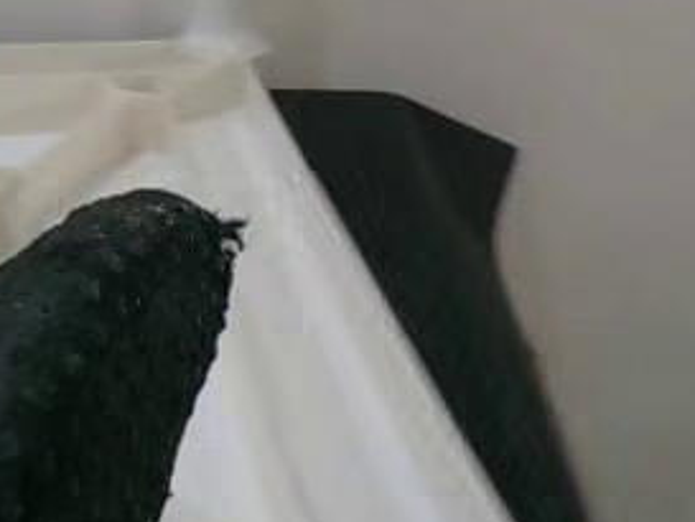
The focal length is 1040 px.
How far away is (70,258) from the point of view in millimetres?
84

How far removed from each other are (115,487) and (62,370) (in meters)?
0.011

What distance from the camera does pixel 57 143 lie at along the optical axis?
1.777ft

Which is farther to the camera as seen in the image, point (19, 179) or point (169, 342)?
point (19, 179)

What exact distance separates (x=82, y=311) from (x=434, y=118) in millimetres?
643

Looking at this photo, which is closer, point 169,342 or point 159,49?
point 169,342

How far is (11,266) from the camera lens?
8.7 centimetres

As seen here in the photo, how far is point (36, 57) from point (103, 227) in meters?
0.544

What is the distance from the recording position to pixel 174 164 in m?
0.552

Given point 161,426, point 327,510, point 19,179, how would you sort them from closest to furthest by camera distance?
point 161,426 → point 327,510 → point 19,179

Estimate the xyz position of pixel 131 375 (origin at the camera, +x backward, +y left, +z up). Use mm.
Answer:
(-81, 16, -8)

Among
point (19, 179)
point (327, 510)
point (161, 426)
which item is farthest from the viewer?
point (19, 179)

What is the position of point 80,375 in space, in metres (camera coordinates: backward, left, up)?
(-0.074, 0.018, -0.007)

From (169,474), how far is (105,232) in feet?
0.067

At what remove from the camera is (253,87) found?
635 mm

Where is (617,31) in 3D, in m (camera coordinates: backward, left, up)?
(-0.720, -0.194, 0.164)

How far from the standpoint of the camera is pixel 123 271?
8.3 cm

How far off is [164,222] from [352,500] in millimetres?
259

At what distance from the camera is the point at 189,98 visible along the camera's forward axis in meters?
0.594

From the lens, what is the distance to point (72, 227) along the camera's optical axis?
0.091 meters

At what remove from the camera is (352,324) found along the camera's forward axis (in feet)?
1.363

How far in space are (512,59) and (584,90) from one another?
0.061 m
